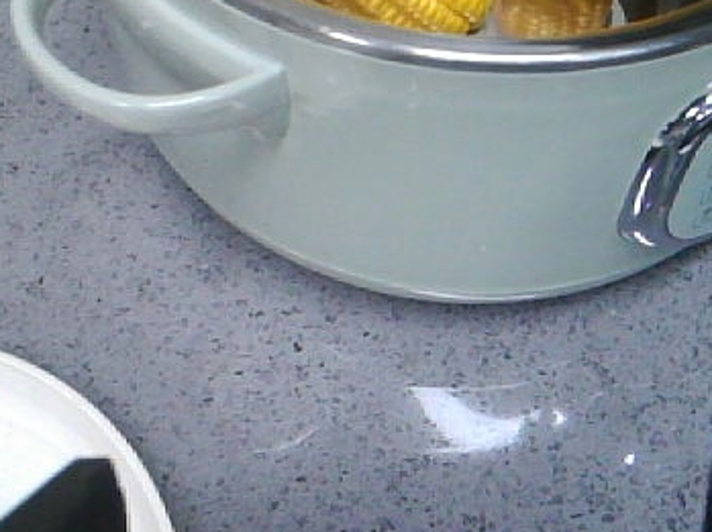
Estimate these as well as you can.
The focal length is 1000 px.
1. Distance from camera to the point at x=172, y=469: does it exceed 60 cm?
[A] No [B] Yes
[A] No
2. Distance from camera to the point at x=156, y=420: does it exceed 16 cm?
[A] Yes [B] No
[A] Yes
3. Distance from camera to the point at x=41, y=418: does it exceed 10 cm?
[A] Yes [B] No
[A] Yes
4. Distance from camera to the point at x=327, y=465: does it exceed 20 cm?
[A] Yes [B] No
[A] Yes
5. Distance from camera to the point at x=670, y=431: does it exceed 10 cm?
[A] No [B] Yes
[B] Yes
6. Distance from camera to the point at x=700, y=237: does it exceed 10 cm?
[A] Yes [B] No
[A] Yes
